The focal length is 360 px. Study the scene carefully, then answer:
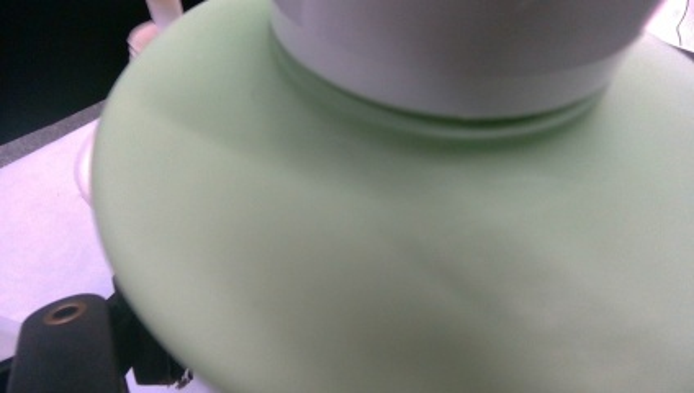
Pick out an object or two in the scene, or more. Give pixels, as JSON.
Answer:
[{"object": "green bottle", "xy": [393, 271]}]

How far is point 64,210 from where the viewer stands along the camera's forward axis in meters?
0.32

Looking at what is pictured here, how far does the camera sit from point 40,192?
33.3cm

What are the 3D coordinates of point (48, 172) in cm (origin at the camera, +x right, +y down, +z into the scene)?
(-29.4, -2.3, 34.8)

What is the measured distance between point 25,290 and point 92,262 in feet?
0.15

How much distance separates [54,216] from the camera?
318 mm

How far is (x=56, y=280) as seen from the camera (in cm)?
28.2

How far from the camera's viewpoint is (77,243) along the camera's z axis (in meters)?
0.30

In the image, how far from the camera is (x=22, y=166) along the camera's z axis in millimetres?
351

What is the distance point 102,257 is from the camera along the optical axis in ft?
0.97

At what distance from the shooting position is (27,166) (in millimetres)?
352

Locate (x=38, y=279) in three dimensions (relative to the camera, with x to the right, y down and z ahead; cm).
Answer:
(-24.6, 6.7, 28.2)
